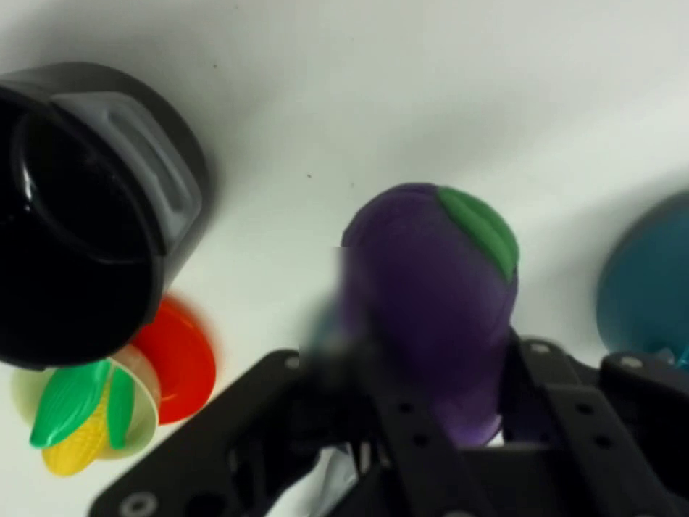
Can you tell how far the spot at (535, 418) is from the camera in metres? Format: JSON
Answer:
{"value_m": 0.111}
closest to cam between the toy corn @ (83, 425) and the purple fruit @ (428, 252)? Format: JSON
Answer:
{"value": "purple fruit"}
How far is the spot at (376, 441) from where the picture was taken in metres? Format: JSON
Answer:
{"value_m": 0.092}
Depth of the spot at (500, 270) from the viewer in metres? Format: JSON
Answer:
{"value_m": 0.145}
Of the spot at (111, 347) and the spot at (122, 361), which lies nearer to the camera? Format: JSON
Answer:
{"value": "spot at (111, 347)"}
